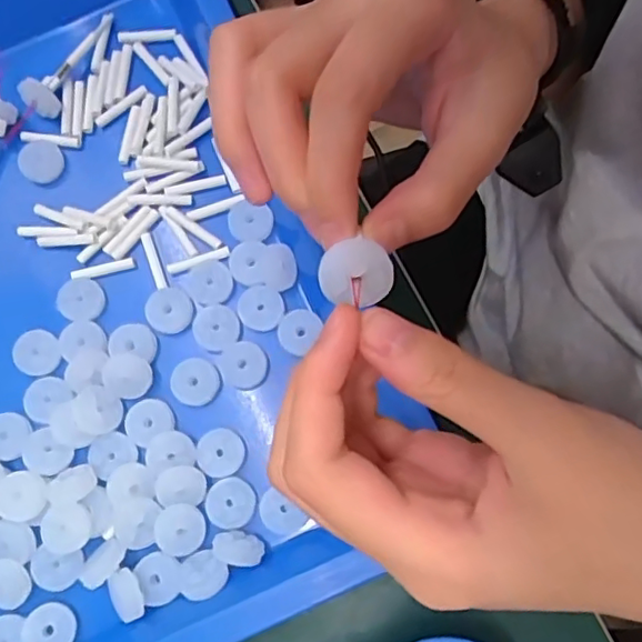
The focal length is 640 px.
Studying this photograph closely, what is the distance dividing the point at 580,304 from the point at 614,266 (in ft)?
0.11

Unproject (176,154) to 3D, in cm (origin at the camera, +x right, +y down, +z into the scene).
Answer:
(-7.0, -8.1, 31.0)

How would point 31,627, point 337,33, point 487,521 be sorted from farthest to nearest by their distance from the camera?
point 31,627 → point 337,33 → point 487,521

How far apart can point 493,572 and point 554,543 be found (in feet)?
0.05

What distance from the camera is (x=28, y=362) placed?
29.3cm

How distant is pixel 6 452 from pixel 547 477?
9.25 inches

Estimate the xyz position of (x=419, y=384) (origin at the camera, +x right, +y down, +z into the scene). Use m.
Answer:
(0.025, 0.016, 0.163)

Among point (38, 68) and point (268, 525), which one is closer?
point (268, 525)

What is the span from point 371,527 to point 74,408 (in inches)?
6.95

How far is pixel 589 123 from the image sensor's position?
37.3cm

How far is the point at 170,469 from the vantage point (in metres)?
0.27

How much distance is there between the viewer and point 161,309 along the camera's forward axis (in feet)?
0.96

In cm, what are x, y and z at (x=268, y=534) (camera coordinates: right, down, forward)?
(-2.3, 9.1, 27.3)

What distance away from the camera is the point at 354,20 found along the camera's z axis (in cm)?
17.8

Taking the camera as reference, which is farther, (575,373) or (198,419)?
(575,373)

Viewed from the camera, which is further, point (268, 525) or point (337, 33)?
point (268, 525)

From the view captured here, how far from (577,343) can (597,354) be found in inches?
0.59

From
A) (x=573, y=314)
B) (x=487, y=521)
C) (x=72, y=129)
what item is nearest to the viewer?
(x=487, y=521)

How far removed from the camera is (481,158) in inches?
7.47

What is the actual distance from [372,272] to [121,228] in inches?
6.69

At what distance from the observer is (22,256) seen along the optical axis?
1.012 ft

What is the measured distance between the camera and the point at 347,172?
17.2 centimetres

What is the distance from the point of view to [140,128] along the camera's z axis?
1.033 feet
